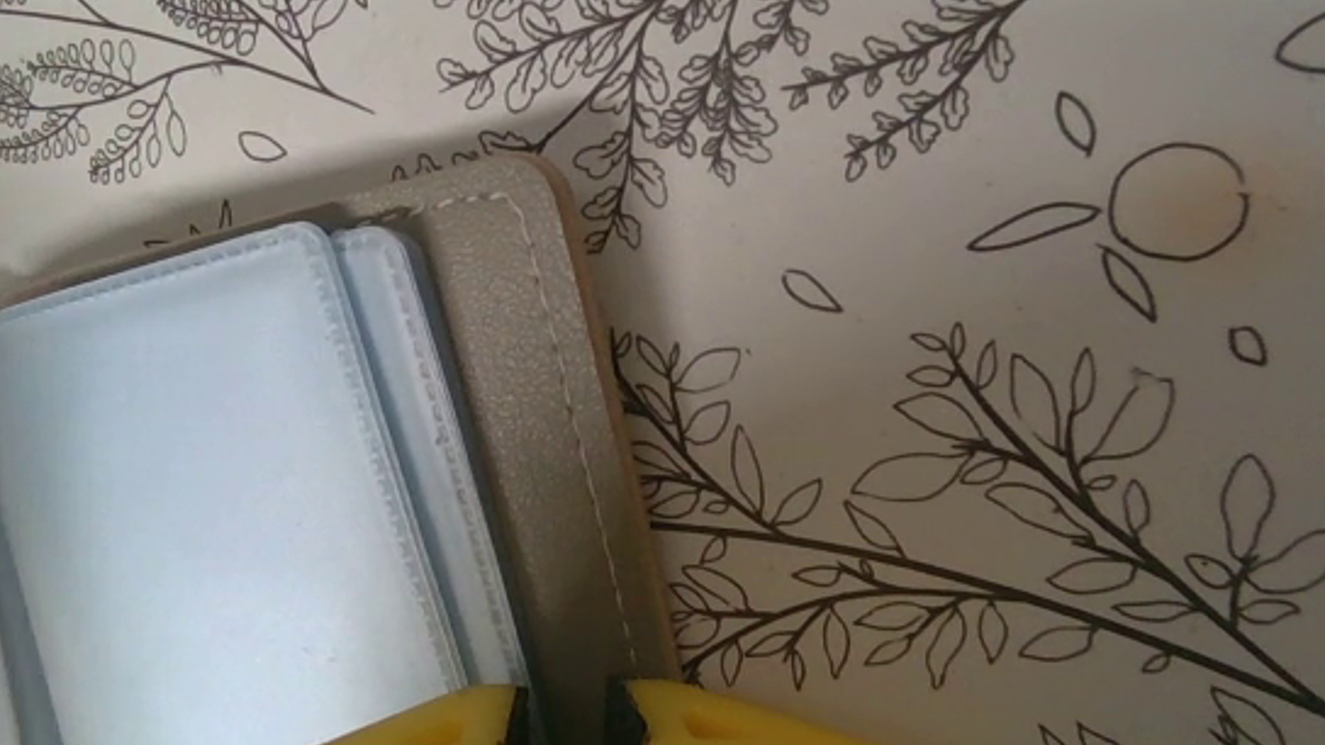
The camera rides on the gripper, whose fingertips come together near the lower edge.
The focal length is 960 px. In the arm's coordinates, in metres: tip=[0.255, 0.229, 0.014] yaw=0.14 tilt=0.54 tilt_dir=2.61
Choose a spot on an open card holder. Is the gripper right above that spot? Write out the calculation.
Open card holder: pixel (191, 510)
Spot straight below the gripper: (574, 724)
Offset right in the image ≈ -0.046 m
Offset up in the image ≈ 0.019 m
Image right, in the arm's axes = (cos(yaw), sin(yaw)) = (cos(0.14), sin(0.14)) = (0.990, 0.140)
Image up, in the arm's axes = (-sin(yaw), cos(yaw)) = (-0.140, 0.990)
Move = offset right × image right + offset up × image up = -0.046 × (0.990, 0.140) + 0.019 × (-0.140, 0.990) = (-0.048, 0.012) m
Target = tip + move = (0.255, 0.229) + (-0.048, 0.012) = (0.207, 0.241) m
Distance to move = √((-0.048)² + 0.012²) = 0.049 m
Lined up (within 0.02 m)? 0.049 ≥ 0.02, so no
